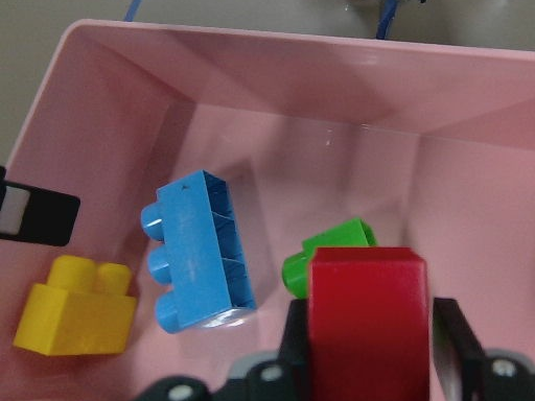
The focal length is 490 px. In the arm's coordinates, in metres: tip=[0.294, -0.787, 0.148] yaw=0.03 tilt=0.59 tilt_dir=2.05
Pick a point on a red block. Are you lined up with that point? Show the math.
Red block: pixel (368, 301)
Where the gripper would land: (372, 327)
Offset right in the picture ~ 0.009 m
Offset up in the picture ~ 0.003 m
Picture right, in the arm's axes = (cos(yaw), sin(yaw)) = (cos(0.03), sin(0.03)) = (1.000, 0.030)
Picture up, in the arm's axes = (-sin(yaw), cos(yaw)) = (-0.030, 1.000)
Move = offset right * picture right + offset up * picture up = 0.009 * (1.000, 0.030) + 0.003 * (-0.030, 1.000) = (0.009, 0.003) m
New position = tip + move = (0.294, -0.787) + (0.009, 0.003) = (0.303, -0.784) m
Length of the move = sqrt(0.009**2 + 0.003**2) = 0.009 m
Lined up (within 0.02 m)? 0.009 < 0.02, so yes
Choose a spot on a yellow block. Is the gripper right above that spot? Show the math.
Yellow block: pixel (79, 313)
Where the gripper would land: (372, 327)
Offset right in the picture ~ -0.206 m
Offset up in the picture ~ 0.020 m
Picture right, in the arm's axes = (cos(yaw), sin(yaw)) = (cos(0.03), sin(0.03)) = (1.000, 0.030)
Picture up, in the arm's axes = (-sin(yaw), cos(yaw)) = (-0.030, 1.000)
Move = offset right * picture right + offset up * picture up = -0.206 * (1.000, 0.030) + 0.020 * (-0.030, 1.000) = (-0.207, 0.014) m
New position = tip + move = (0.294, -0.787) + (-0.207, 0.014) = (0.087, -0.773) m
Length of the move = sqrt((-0.207)**2 + 0.014**2) = 0.207 m
Lined up (within 0.02 m)? 0.207 >= 0.02, so no
